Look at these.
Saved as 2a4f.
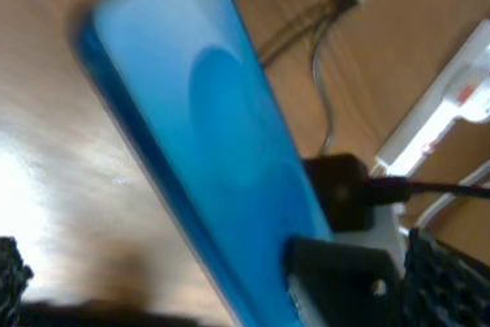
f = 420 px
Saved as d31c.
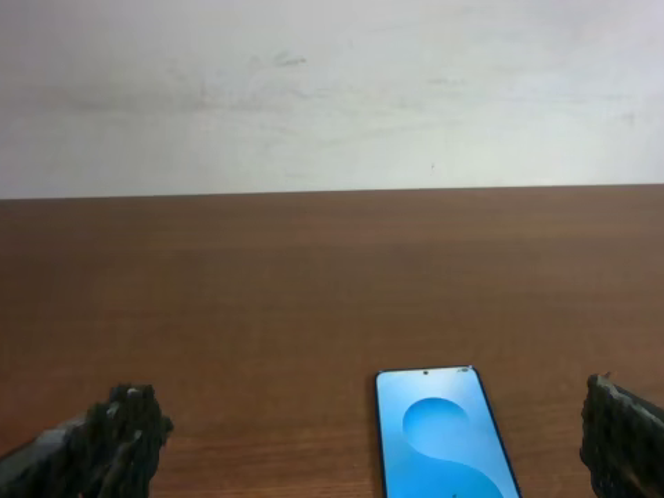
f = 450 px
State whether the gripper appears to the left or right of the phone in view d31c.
left

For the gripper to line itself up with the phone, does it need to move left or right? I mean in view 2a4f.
left

